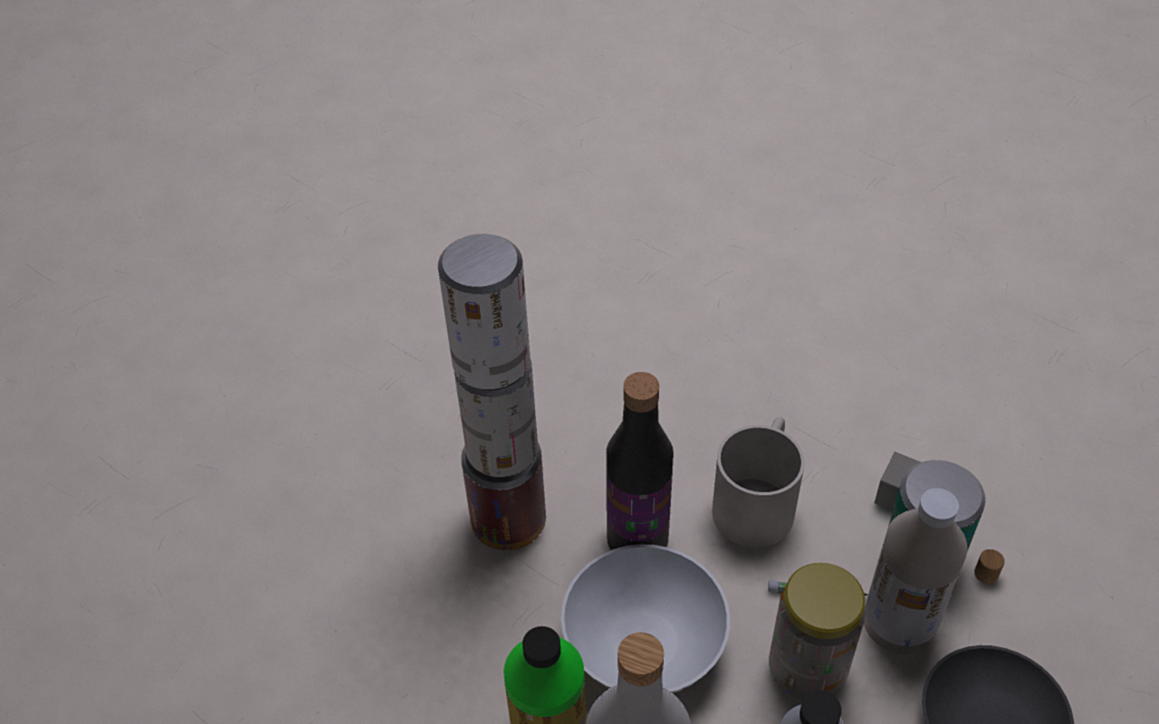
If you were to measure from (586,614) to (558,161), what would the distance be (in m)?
0.651

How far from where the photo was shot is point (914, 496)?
113.0 cm

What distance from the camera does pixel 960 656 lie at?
112.1cm

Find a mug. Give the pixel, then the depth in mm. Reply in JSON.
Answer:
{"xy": [758, 471], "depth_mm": 1264}

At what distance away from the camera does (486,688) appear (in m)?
1.138

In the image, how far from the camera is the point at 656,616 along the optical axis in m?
1.177

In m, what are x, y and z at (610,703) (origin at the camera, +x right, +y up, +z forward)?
(0.022, -0.236, 0.882)

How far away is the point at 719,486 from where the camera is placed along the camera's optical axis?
1.197 metres

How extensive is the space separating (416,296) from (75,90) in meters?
0.628

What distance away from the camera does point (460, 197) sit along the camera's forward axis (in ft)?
5.123

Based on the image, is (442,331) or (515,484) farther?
(442,331)

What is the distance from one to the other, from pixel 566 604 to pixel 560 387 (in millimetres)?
294

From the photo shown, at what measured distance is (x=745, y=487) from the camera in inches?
49.95

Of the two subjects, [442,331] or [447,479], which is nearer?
[447,479]

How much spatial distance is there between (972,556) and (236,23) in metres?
1.238

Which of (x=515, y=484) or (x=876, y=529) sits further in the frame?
(x=876, y=529)

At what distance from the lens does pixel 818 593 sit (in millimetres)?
1052

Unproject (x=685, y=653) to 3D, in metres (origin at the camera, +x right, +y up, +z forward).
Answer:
(0.096, -0.263, 1.150)

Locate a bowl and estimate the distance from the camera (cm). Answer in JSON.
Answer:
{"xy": [648, 604], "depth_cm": 118.4}
